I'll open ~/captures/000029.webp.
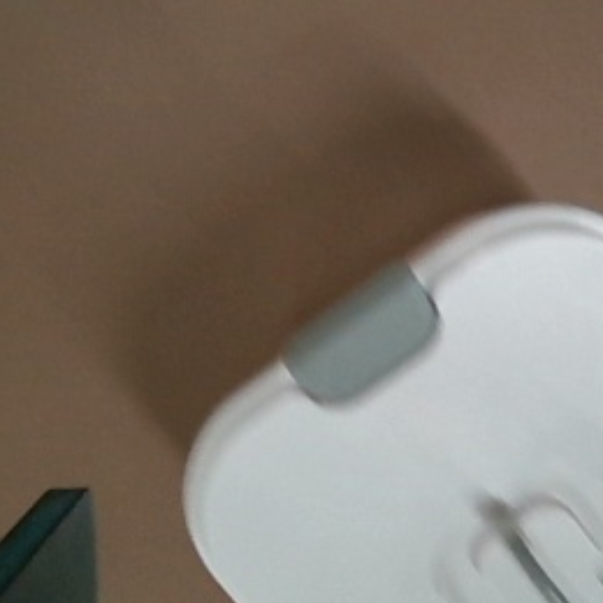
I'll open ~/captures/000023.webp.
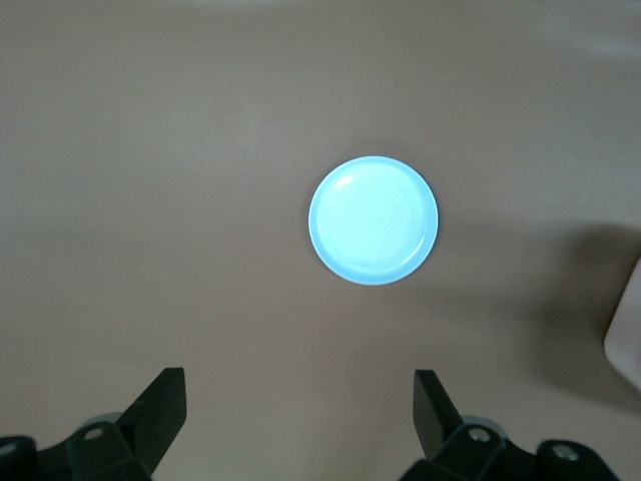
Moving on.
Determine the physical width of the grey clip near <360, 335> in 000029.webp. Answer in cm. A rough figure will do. I'd put it at 4 centimetres.
